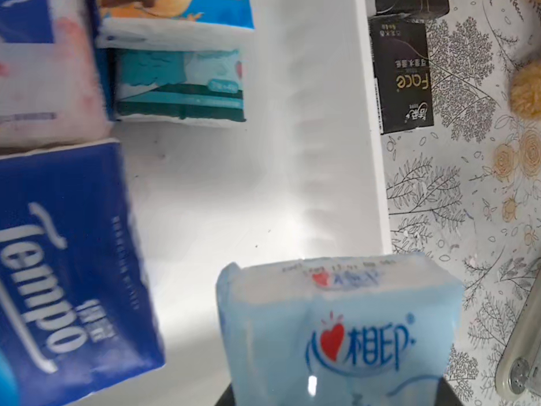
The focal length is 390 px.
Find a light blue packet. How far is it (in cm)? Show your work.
Position in the image: (336, 328)
Edges: (233, 389), (437, 383)
Size in the image = sqrt((437 - 233)^2 + (389 - 383)^2) = 204 px
True size: about 3.9 cm
Distance = focal length * true size / size in the image = 390 * 3.9 / 204 = 7.5 cm
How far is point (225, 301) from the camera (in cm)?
7.3
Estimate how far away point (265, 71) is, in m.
0.21
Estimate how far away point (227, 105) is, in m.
0.17
